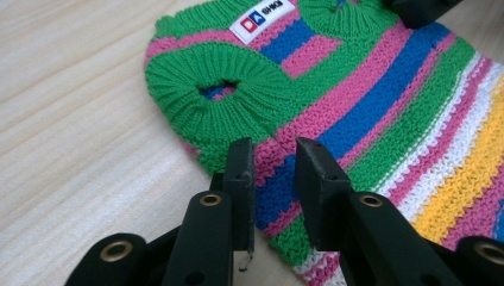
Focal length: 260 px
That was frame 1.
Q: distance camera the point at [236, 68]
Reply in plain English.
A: Depth: 118 mm.
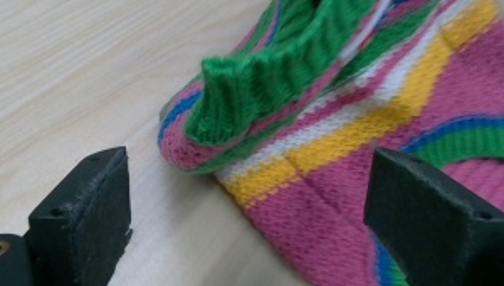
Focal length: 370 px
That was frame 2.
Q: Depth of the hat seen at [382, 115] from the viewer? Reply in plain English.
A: That's 201 mm.
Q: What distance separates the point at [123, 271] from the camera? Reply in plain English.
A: It's roughly 139 mm from the lens.
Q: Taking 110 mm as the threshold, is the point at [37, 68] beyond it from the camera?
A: yes
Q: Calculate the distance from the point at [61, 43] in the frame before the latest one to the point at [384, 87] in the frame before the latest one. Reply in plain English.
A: My estimate is 170 mm.
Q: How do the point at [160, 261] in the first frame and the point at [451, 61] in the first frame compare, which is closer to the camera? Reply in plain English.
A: The point at [160, 261] in the first frame is closer.
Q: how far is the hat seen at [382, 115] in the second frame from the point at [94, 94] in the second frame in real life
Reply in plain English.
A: The distance is about 156 mm.
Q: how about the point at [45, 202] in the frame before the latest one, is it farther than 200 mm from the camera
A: no
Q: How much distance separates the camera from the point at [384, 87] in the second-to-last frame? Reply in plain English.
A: It's 123 mm away.
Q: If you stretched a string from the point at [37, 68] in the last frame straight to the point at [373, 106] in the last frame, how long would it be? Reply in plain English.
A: 192 mm or so.
